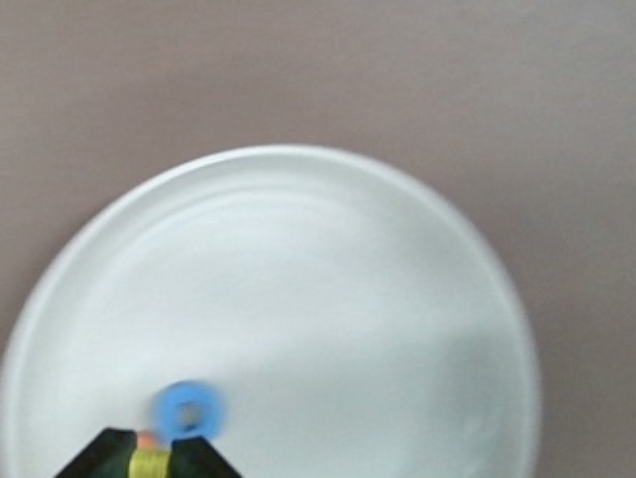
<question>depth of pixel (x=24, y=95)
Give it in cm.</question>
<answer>I'd say 26.6 cm.</answer>
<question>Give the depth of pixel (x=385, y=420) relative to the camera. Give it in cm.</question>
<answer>30.7 cm, roughly.</answer>
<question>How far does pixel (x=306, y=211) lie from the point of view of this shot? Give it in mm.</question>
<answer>Roughly 287 mm from the viewpoint.</answer>
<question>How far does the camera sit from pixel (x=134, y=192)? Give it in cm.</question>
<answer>Pixel (x=134, y=192) sits about 25.5 cm away.</answer>
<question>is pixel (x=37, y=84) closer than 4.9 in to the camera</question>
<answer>No</answer>
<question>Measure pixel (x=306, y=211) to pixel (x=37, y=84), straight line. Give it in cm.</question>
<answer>11.2 cm or so.</answer>
